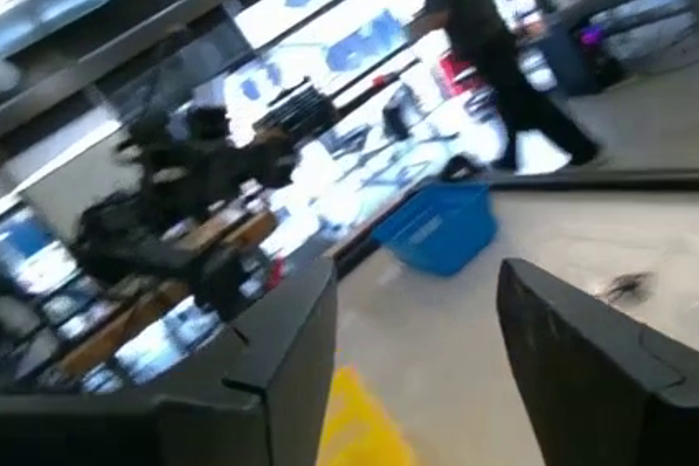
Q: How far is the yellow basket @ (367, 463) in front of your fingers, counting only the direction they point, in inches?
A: I'd say 7.9 in.
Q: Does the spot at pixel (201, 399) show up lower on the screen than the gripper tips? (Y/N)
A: Y.
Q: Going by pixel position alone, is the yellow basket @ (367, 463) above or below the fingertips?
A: In the image, the yellow basket @ (367, 463) is below the fingertips.
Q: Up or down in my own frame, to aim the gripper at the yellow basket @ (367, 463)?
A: It's down.
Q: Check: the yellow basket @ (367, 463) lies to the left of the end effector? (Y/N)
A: Y.
